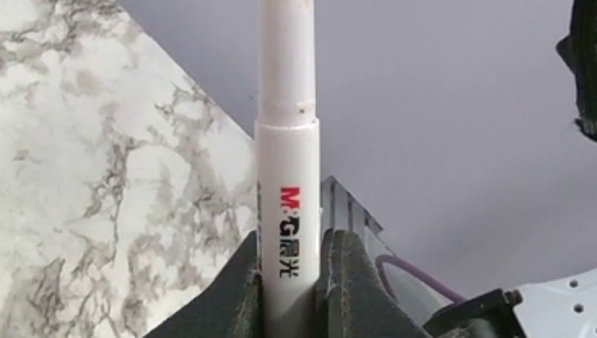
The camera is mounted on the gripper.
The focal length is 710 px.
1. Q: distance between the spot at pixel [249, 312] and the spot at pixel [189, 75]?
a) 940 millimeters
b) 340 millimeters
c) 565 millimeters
c
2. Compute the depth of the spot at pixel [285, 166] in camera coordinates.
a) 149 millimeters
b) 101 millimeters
b
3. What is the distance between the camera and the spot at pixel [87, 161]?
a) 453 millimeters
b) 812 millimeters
a
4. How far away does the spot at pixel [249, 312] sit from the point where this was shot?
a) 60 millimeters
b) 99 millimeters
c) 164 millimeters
b
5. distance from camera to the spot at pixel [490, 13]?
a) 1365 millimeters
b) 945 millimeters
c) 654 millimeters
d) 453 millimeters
c
